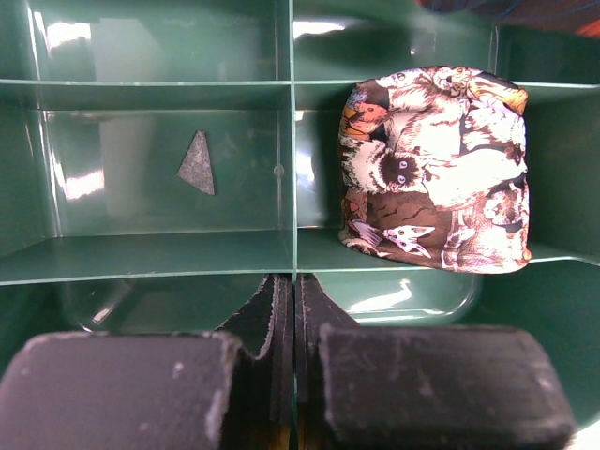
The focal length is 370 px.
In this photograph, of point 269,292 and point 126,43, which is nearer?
point 269,292

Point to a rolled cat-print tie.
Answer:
[436,169]

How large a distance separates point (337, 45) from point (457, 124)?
0.09m

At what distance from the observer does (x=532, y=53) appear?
0.515 ft

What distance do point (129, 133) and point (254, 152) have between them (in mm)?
56

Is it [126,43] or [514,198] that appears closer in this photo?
[514,198]

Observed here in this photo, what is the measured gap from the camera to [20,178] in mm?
150

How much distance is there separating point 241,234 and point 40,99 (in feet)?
0.31

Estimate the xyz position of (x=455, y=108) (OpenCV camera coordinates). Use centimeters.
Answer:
(4.5, -3.5, 10.7)

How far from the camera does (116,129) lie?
163 millimetres

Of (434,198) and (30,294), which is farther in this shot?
(30,294)

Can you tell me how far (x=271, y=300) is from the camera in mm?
101

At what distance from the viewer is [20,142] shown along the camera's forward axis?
0.494 ft

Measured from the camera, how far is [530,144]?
0.16m

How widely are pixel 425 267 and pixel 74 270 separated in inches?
4.62

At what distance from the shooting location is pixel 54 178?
16.3cm

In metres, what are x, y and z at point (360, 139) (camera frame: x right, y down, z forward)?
(0.021, -0.030, 0.127)

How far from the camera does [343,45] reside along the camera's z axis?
6.64 inches
